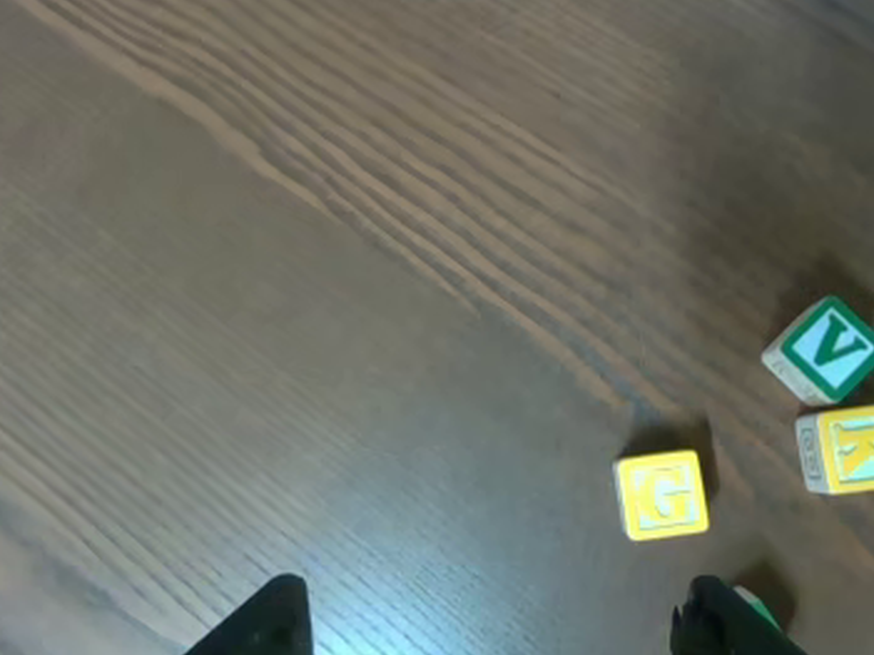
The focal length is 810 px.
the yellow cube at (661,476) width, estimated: 3.1 cm.
